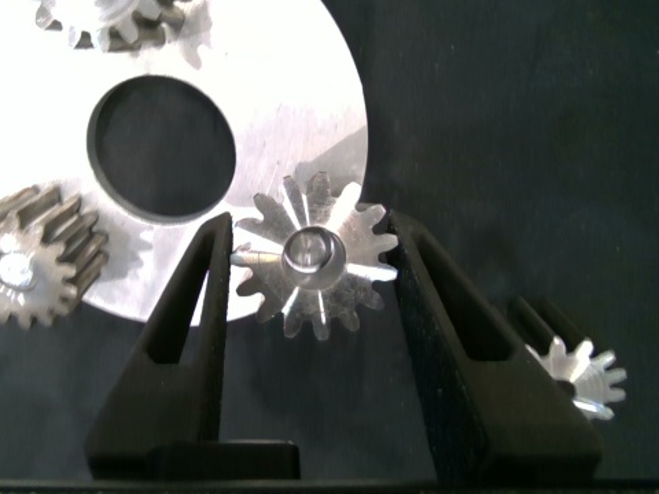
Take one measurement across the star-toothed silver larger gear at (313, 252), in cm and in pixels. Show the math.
Actual size ~ 3.7 cm
Edge pixels: (313, 176), (313, 330)
Size in pixels = 330 - 176 = 154 px
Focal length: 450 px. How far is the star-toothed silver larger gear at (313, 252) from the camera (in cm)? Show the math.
Distance = focal length * actual size / size in pixels = 450 * 3.7 / 154 = 10.8 cm
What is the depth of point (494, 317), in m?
0.084
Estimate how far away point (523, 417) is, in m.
0.066
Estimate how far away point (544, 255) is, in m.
0.163
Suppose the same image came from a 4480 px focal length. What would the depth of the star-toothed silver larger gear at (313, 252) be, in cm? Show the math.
Distance = focal length * actual size / size in pixels = 4480 * 3.7 / 154 = 107.6 cm
